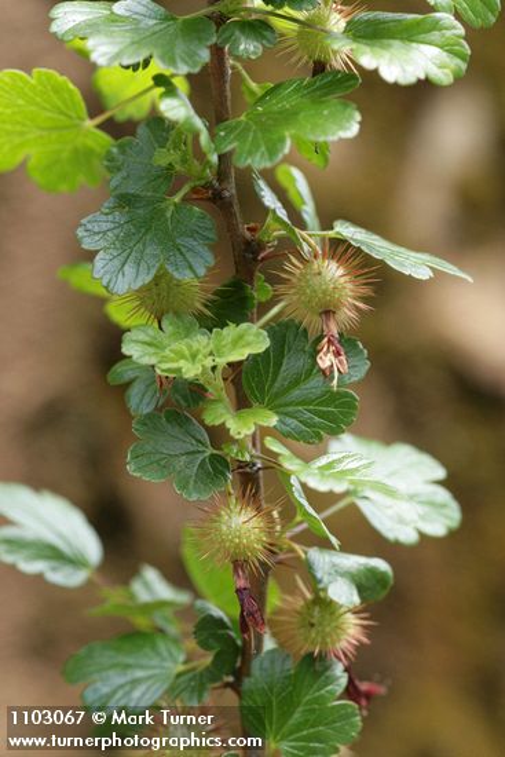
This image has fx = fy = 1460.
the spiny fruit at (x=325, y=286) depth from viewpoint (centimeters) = 26
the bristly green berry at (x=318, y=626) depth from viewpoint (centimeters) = 27
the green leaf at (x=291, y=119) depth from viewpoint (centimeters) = 24
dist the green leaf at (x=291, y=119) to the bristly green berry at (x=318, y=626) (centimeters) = 10
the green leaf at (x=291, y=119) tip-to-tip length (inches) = 1
